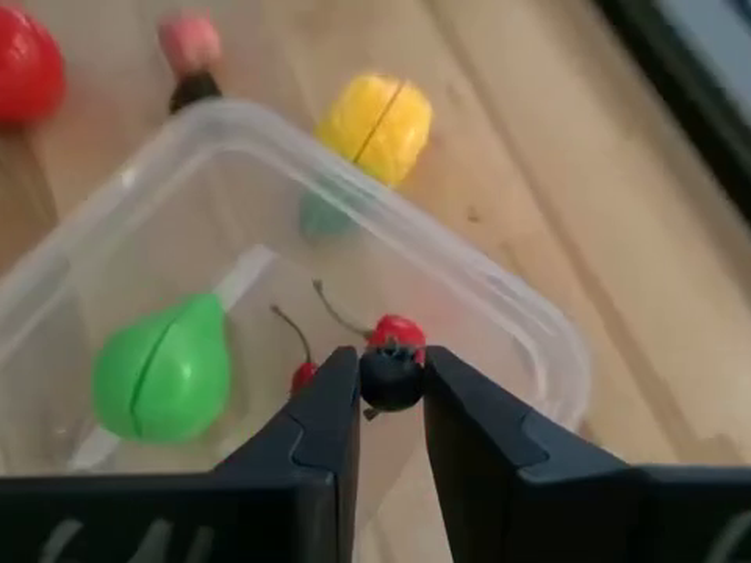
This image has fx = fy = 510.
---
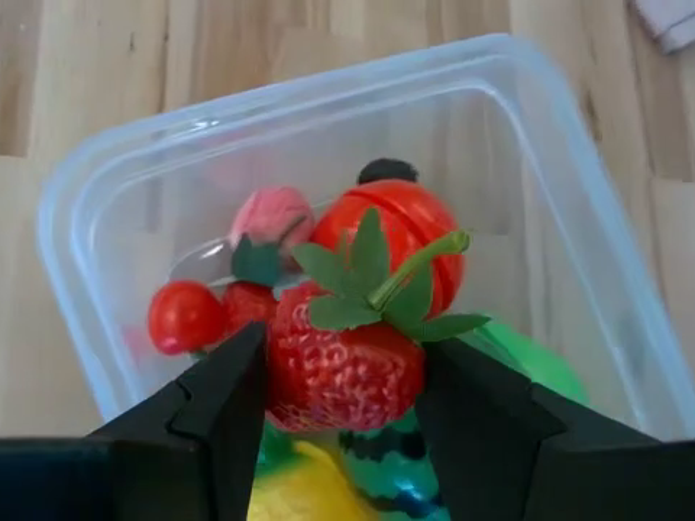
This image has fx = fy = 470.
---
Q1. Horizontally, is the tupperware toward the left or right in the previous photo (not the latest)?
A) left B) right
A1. B

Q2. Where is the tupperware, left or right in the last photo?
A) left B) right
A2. B

